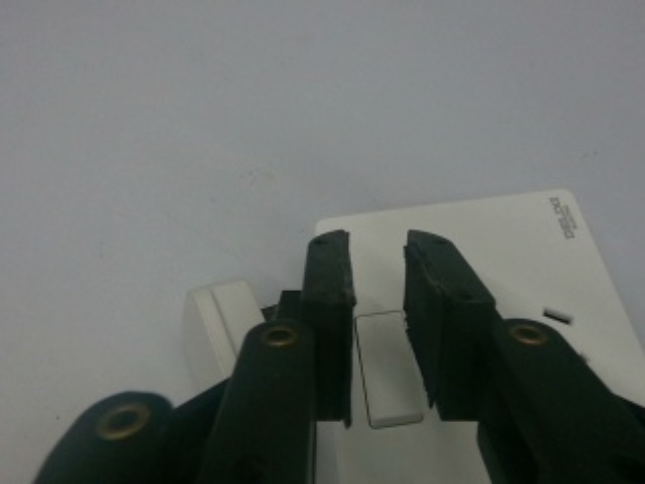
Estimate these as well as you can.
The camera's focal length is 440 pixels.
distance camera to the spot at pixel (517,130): 17.9 cm
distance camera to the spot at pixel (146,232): 16.7 cm
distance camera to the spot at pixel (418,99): 19.0 cm
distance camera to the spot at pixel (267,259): 15.9 cm
